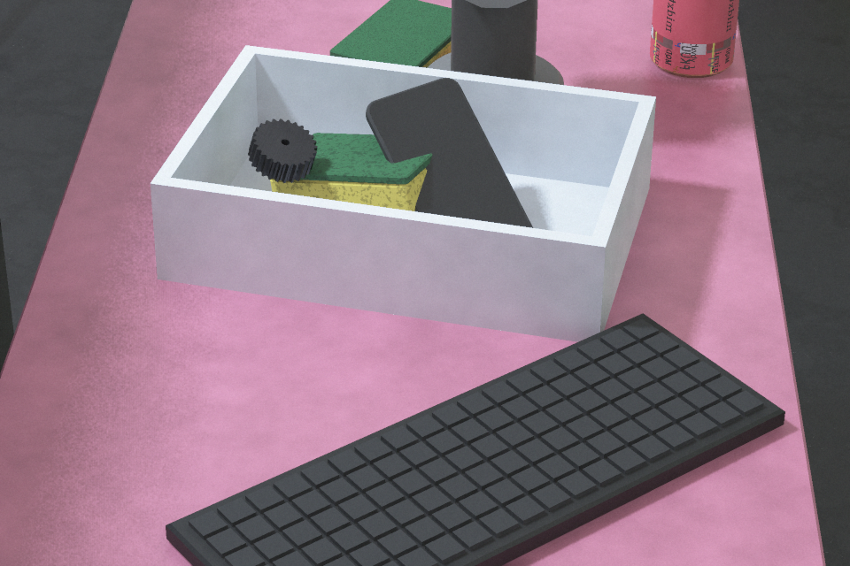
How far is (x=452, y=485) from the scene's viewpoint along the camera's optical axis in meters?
1.25

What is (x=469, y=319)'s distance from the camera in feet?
4.62

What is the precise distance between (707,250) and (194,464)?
0.41 metres

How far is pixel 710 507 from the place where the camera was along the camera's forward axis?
1.26 m

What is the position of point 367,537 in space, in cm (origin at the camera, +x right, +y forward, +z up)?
(-3.2, 120.8, -14.2)

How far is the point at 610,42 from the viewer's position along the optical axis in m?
1.74

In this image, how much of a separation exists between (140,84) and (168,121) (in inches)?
2.52

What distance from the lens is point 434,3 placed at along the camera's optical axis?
70.73 inches

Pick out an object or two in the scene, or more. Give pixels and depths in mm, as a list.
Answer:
- phone (453, 149): 1473 mm

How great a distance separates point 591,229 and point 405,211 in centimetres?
17.4

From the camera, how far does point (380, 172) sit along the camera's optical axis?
1452 mm

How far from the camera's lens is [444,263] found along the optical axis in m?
1.39

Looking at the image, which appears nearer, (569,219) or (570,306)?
(570,306)

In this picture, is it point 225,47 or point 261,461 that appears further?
point 225,47

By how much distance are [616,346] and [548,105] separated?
0.23m

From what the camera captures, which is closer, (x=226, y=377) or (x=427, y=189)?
(x=226, y=377)

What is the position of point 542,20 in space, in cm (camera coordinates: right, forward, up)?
(9.6, 177.3, 21.4)

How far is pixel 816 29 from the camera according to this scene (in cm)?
323.9
